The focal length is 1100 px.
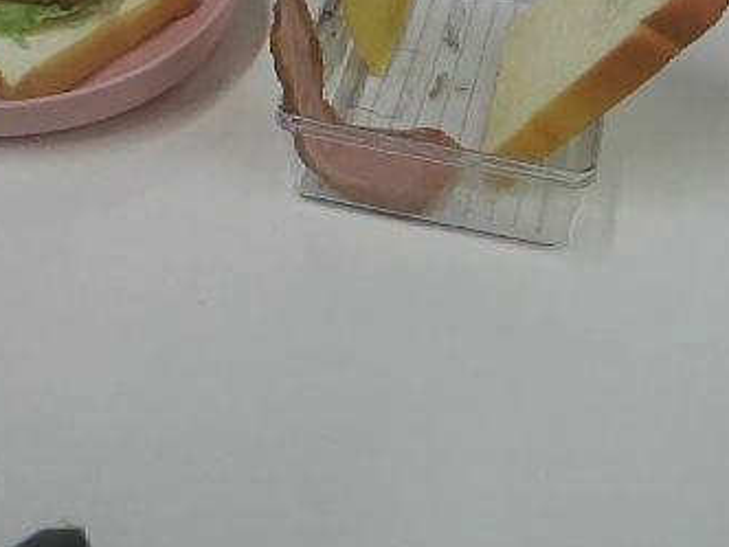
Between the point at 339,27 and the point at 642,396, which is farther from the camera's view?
the point at 339,27

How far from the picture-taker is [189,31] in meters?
0.54

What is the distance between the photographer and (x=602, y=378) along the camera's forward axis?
0.42m

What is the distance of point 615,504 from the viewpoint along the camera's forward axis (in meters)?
0.39

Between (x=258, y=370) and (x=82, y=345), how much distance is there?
67mm

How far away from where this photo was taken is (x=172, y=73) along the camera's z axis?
499mm

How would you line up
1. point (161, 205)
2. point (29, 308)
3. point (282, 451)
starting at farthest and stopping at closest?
point (161, 205), point (29, 308), point (282, 451)

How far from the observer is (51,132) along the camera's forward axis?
0.50 metres

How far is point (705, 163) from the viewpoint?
1.657 ft

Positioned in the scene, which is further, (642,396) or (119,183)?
(119,183)

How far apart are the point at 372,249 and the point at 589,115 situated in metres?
0.11

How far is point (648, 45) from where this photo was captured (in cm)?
41.9

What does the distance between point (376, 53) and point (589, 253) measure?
0.494 feet

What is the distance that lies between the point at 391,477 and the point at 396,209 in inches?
5.15

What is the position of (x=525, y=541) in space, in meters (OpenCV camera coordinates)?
(0.056, 0.093, 0.376)

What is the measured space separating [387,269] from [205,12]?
17.7 centimetres

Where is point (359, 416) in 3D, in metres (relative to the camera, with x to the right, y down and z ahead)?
(-0.002, 0.053, 0.409)

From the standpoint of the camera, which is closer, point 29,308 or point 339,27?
point 29,308

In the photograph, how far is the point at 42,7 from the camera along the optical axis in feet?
1.68

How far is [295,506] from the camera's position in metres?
0.38

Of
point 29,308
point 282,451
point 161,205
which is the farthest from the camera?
point 161,205

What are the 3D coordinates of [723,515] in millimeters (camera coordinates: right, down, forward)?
(129, 87, 385)

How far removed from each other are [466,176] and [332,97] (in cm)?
9.5
